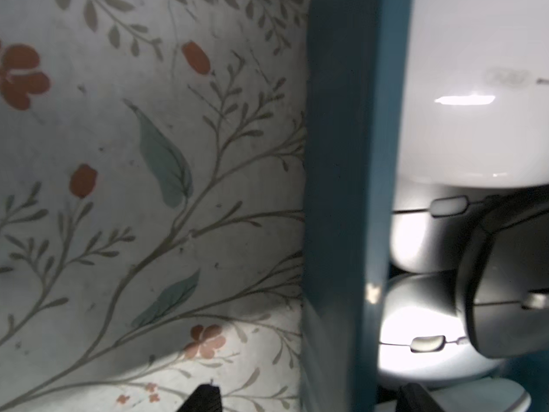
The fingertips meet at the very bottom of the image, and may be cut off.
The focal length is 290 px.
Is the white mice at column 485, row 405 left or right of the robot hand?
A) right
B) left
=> A) right
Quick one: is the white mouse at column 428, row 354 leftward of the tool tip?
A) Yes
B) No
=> B) No
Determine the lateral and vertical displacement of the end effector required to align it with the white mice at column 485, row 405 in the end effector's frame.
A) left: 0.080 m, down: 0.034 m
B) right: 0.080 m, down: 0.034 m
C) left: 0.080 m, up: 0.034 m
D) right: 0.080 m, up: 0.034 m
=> B) right: 0.080 m, down: 0.034 m
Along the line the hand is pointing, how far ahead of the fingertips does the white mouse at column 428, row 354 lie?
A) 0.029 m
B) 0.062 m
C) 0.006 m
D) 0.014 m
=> A) 0.029 m
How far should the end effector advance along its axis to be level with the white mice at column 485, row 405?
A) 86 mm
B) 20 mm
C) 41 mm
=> B) 20 mm
